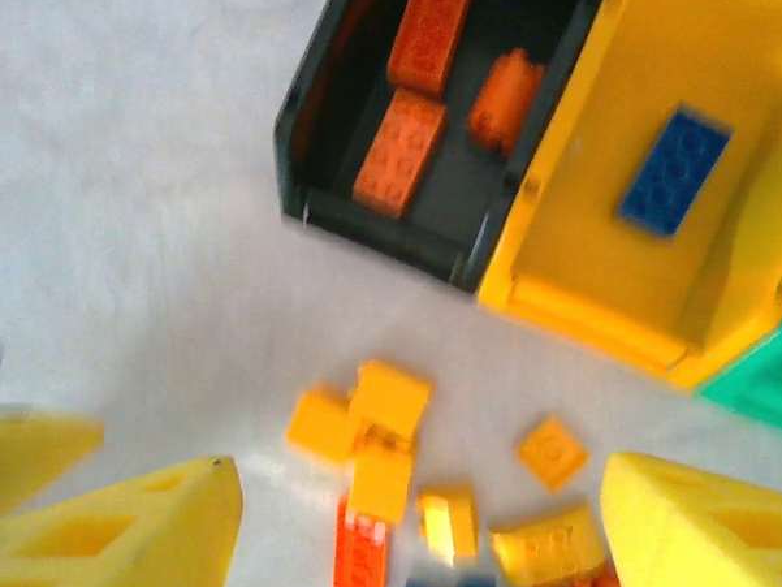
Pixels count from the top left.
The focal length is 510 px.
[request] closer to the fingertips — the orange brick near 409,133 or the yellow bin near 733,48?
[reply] The orange brick
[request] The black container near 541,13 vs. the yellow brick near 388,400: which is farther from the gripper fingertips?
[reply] The black container
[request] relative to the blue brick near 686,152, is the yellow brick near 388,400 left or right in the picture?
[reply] Left
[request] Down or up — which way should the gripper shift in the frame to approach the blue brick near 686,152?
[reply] Up
